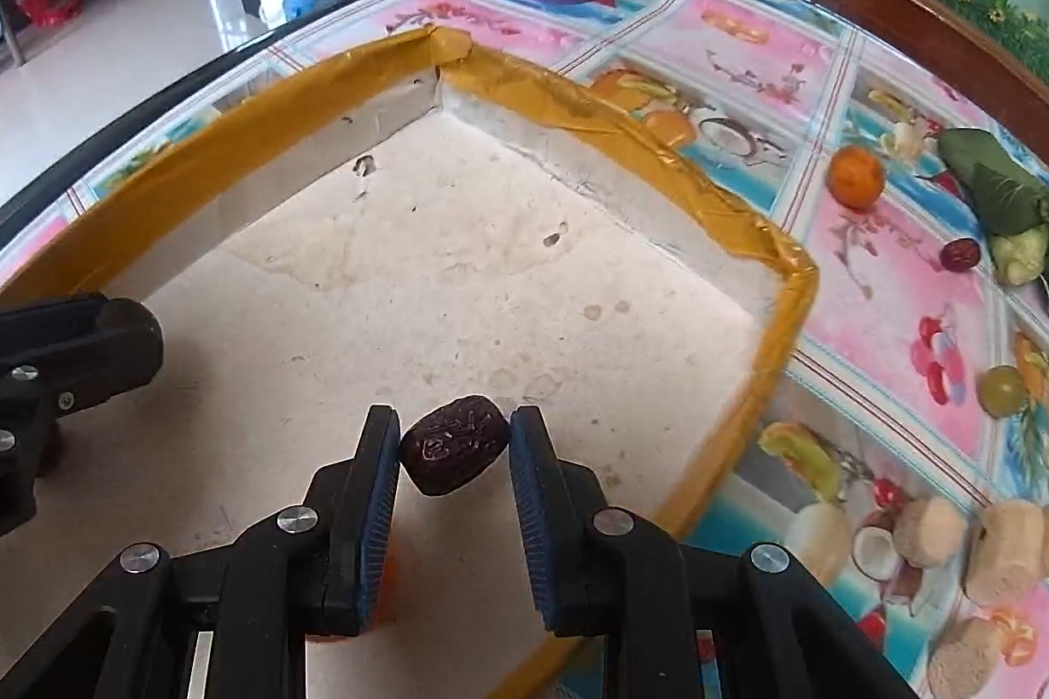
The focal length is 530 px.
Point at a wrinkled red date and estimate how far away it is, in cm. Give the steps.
Location: (454, 455)
Edge pixels: (407, 474), (503, 414)
Span in pixels = √((503 − 407)² + (474 − 414)²) = 113 px
Real span ≈ 2.6 cm
Distance = focal length × real span ÷ span in pixels = 530 × 2.6 ÷ 113 = 12.2 cm
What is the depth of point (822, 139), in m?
0.238
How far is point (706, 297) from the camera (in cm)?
17.2
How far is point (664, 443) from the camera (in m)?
0.144
